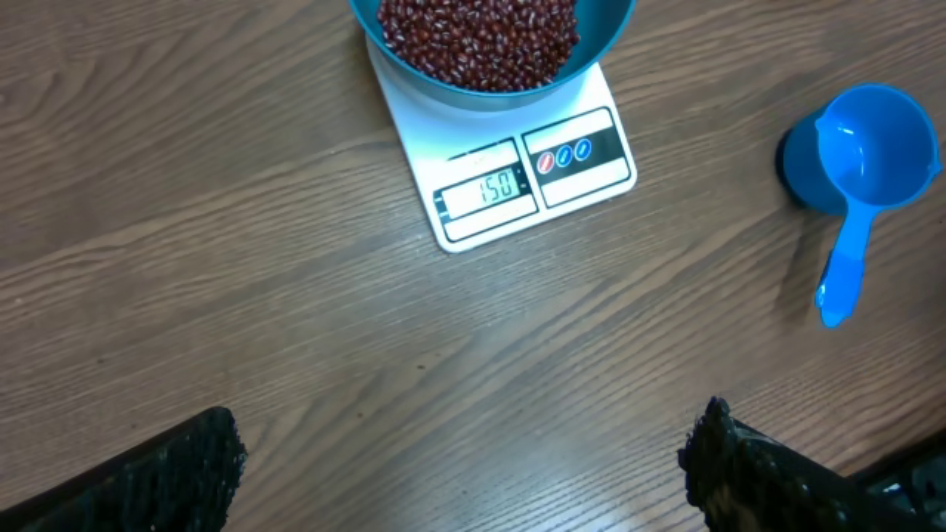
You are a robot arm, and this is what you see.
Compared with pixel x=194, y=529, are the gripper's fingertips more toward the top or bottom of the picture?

Top

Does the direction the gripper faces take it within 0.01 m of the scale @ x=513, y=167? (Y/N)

N

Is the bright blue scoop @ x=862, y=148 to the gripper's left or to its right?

Right

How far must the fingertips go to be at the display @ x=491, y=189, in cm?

About 25.6 cm

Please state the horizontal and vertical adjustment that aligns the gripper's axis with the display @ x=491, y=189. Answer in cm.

Right: 1.2 cm; down: 2.7 cm

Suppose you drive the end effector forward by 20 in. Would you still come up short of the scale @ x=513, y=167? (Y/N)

N

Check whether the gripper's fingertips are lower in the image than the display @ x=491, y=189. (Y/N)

Y

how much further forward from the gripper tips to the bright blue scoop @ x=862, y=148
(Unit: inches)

About 11.9 in

